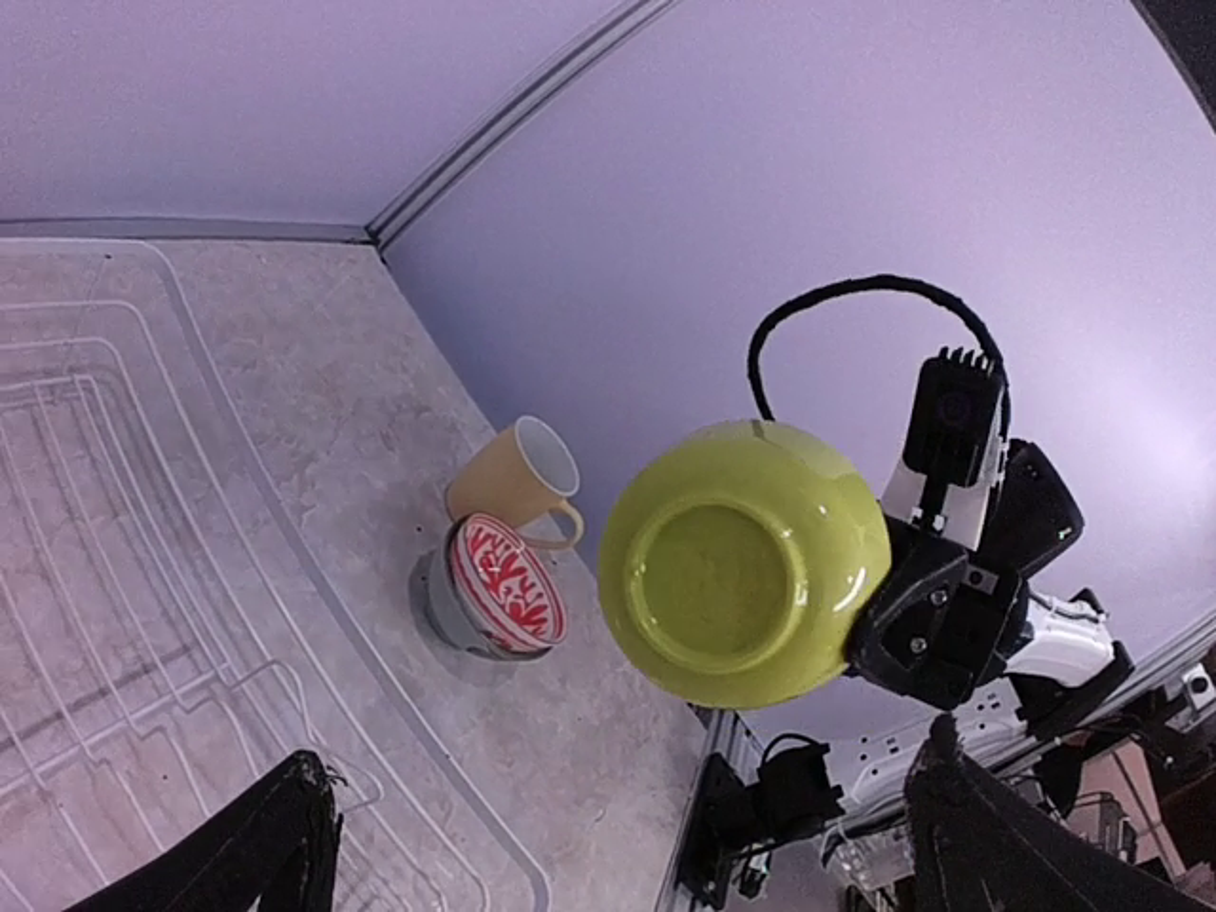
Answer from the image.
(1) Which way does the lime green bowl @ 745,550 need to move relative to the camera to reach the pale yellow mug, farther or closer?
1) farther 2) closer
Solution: 1) farther
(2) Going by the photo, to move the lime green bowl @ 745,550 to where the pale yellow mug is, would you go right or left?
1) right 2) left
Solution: 2) left
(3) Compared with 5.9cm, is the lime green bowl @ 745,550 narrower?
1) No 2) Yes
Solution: 1) No
